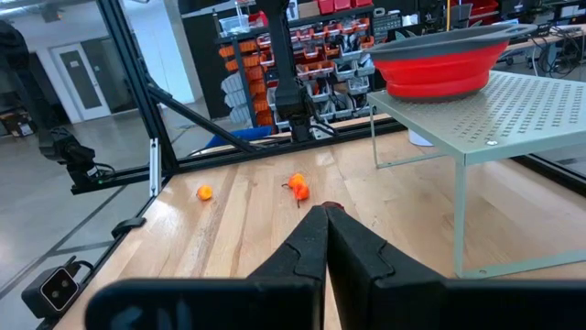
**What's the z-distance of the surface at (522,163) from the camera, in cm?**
Depth: 52.0 cm.

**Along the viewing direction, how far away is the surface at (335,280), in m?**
It's about 0.087 m away.

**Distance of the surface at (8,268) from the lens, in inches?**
It's 86.8 in away.

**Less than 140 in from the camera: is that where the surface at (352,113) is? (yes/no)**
Yes

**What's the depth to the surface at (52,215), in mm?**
Approximately 2906 mm.

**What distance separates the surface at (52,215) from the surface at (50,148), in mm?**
Around 2881 mm.

